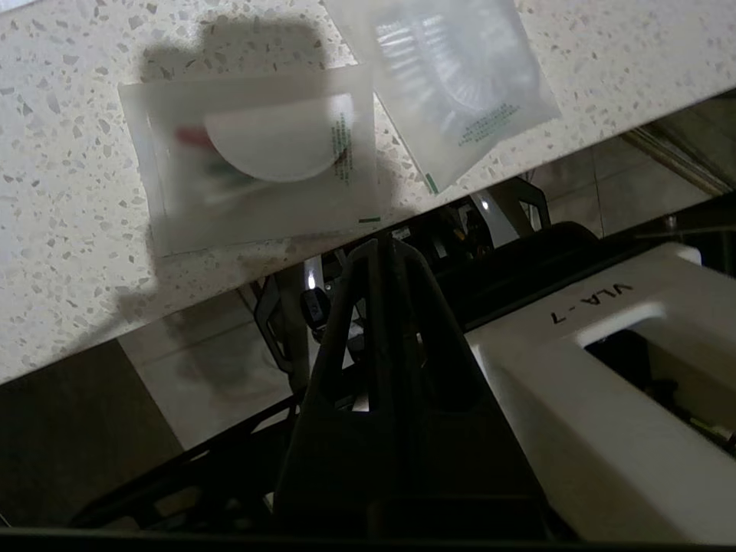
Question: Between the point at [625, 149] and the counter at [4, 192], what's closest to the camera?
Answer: the counter at [4, 192]

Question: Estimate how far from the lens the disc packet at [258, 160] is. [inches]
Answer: 7.9 in

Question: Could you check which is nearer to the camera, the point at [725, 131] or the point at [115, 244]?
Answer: the point at [115, 244]

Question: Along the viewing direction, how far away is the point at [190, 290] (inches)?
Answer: 8.7 in

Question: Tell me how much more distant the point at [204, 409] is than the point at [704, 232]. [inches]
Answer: 32.9 in

